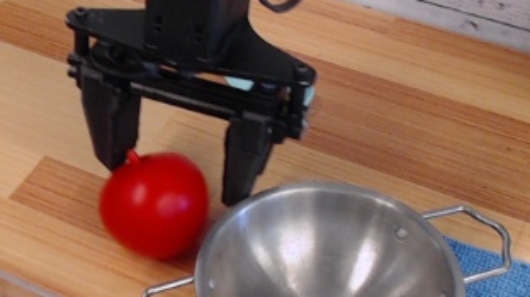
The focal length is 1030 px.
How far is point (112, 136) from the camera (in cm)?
42.6
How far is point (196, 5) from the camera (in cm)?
37.3
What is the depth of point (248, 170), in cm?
40.8
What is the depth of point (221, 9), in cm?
37.7
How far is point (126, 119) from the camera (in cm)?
43.6
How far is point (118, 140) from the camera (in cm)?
43.3
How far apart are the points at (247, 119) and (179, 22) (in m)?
0.045
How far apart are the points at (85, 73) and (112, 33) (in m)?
0.021
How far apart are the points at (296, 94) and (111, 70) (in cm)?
7.6
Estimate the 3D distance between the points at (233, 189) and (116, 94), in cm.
6.1
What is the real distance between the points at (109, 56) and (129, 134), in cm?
4.7
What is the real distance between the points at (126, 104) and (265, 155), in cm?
6.6
